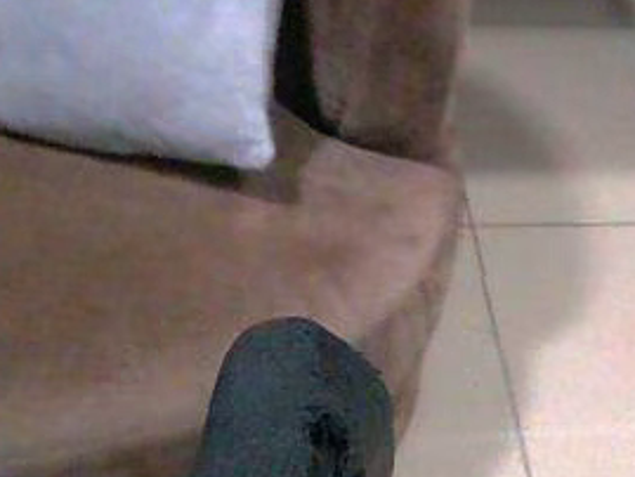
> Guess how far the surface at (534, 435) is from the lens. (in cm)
103.1cm
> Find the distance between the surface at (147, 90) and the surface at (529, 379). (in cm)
60.0cm
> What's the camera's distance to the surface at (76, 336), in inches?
25.1in
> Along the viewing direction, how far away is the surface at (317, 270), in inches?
27.6in
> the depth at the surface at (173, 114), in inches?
27.4in
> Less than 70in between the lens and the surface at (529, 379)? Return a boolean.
true
